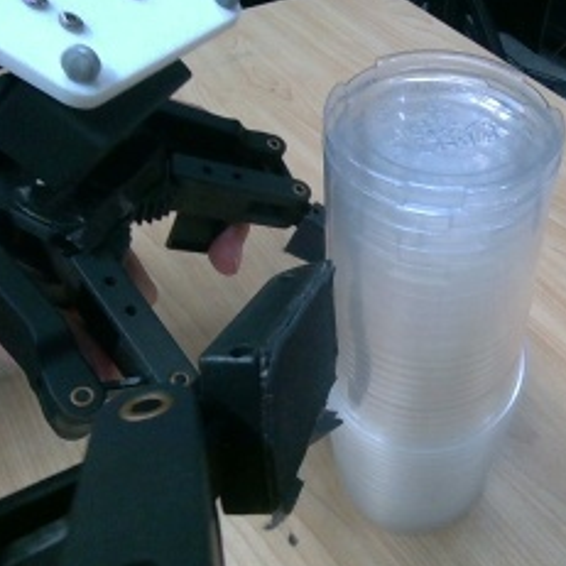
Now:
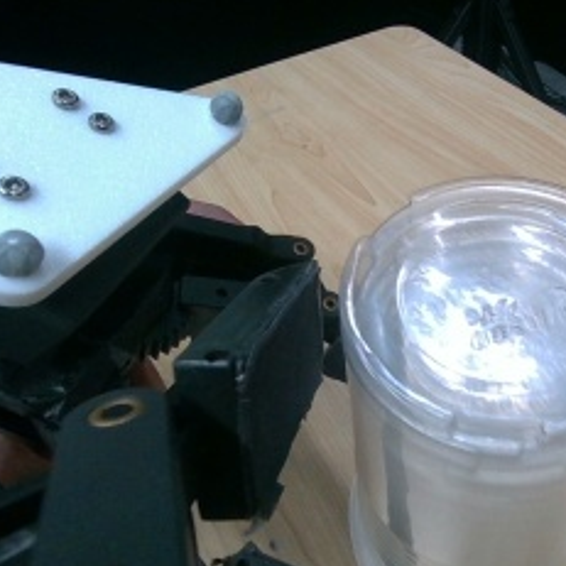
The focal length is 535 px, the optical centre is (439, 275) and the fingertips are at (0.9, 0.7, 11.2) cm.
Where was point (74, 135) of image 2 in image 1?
out of view
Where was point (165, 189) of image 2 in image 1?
[180, 45]
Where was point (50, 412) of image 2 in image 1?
[71, 236]
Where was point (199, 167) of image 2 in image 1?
[204, 37]
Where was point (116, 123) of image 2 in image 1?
out of view
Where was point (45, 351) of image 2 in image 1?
[75, 174]
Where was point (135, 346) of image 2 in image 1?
[137, 202]
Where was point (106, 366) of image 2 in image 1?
[115, 211]
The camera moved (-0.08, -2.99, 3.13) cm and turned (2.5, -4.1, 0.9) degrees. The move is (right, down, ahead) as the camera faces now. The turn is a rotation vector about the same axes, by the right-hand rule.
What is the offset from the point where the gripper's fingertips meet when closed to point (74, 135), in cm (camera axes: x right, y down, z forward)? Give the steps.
In image 1: out of view, so can't triangulate
Depth by eye ≈ 9.5 cm
Right of the camera = (x - centre x) · depth / focal length = (74 - 439) · 9.5 / 535 = -6.5 cm
Down from the camera = (y - centre y) · depth / focal length = (135 - 275) · 9.5 / 535 = -2.5 cm
From the fingertips = (right, down, depth) - fingertips = (-6.5, -2.5, 9.5) - (0.9, 0.7, 11.2) = (-7.4, -3.2, -1.7) cm
Is that point where the fingertips would close? no
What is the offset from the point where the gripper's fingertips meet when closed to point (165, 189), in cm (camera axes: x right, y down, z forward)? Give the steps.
In image 1: (180, 45)
Lens distortion: small
Without the rotation = (180, 45) rotated by (-2.5, 4.1, -0.9) degrees = (226, 82)
Disparity in y = 82 - 189 = -107 px
Pixels from centre = 82 - 275 = -193 px
Depth = (focal length · move down - pixels from centre · move ahead) / disparity = (535 · (-2.99) - (-193) · 3.13) / (-107) = (-1599.65 - (-604.09)) / (-107) = -995.56 / (-107) = 9.3 cm
Right of the camera = (x - centre x) · depth / focal length = (165 - 439) · 9.3 / 535 = -4.8 cm
Down from the camera = (y - centre y) · depth / focal length = (189 - 275) · 9.3 / 535 = -1.5 cm
From the fingertips = (right, down, depth) - fingertips = (-4.8, -1.5, 9.3) - (0.9, 0.7, 11.2) = (-5.7, -2.2, -1.9) cm
Is that point where the fingertips would close? no
